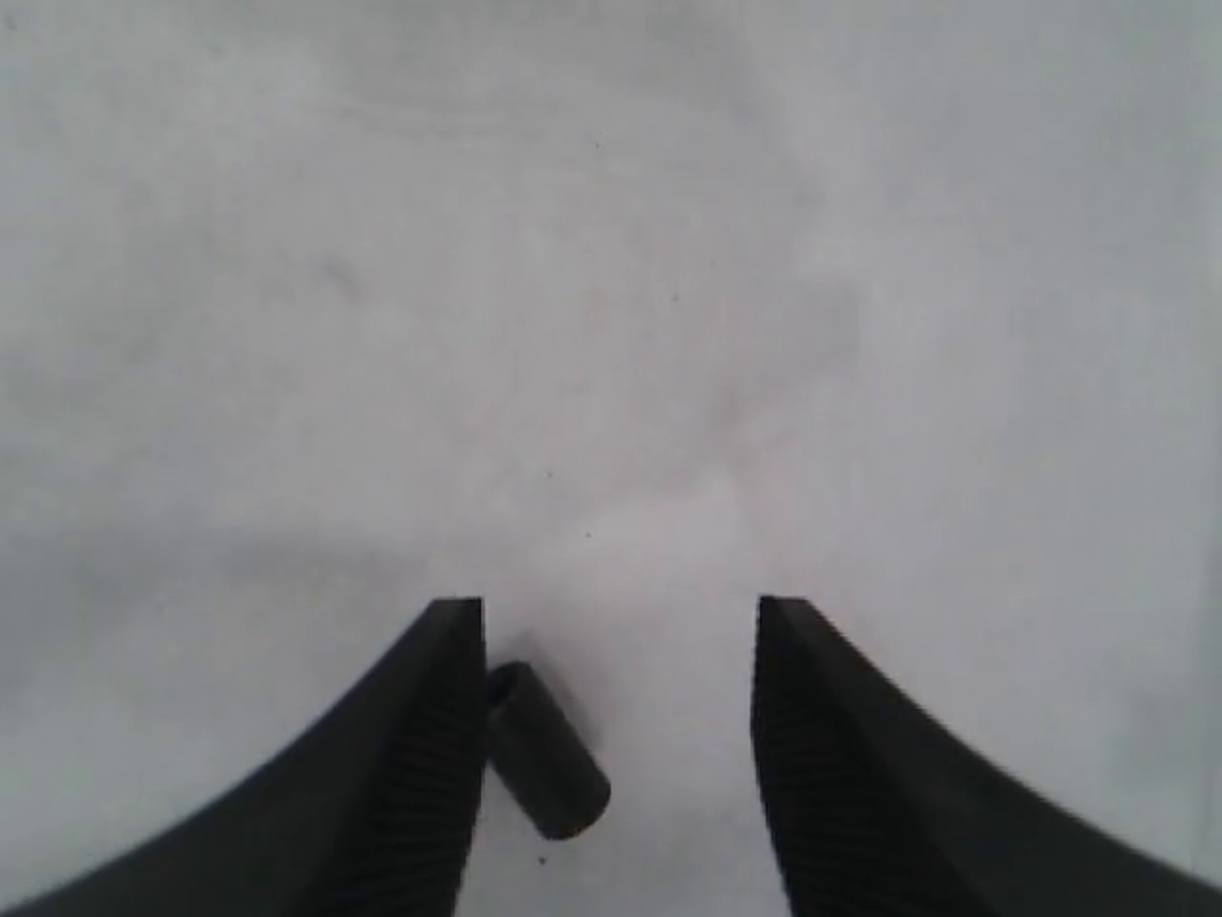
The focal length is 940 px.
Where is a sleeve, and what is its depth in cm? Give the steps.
Pixel: (545, 751)
Opposite edges: (499, 776), (574, 726)
Span in the image = sqrt((574 - 499)**2 + (776 - 726)**2) = 90 px
Real span ~ 1.8 cm
Depth = focal length * real span / span in the image = 940 * 1.8 / 90 = 18.8 cm
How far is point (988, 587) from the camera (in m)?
0.251
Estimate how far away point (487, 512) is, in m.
0.196
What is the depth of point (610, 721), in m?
0.209
